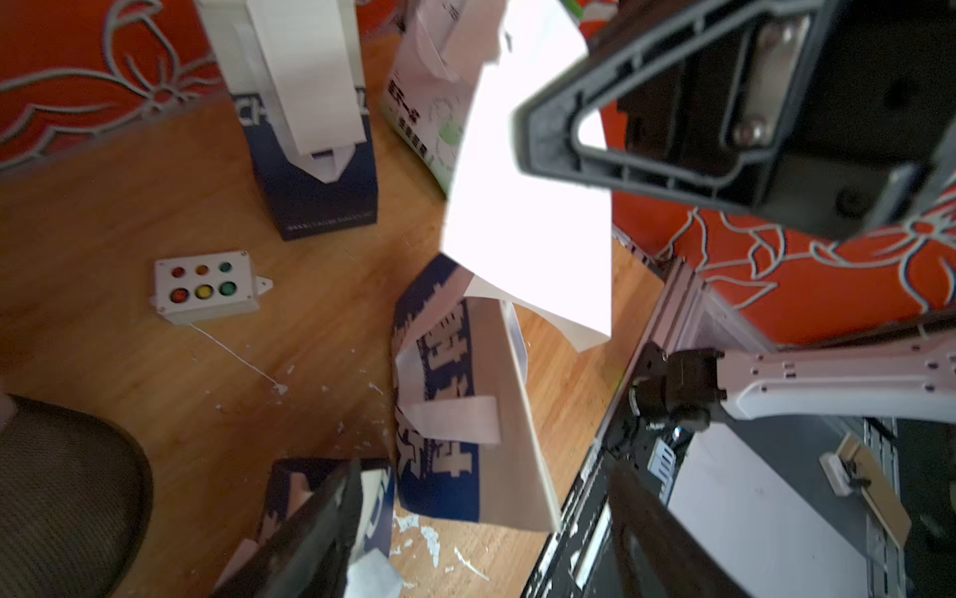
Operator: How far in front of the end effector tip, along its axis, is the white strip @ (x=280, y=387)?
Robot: 8.9 inches
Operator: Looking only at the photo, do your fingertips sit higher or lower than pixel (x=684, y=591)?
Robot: higher
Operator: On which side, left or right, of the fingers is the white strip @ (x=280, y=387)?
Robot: left
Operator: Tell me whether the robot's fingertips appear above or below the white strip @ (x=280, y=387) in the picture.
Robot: below
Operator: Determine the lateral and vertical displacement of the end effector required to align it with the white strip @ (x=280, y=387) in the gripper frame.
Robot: 9.0 inches to the left and 6.8 inches down
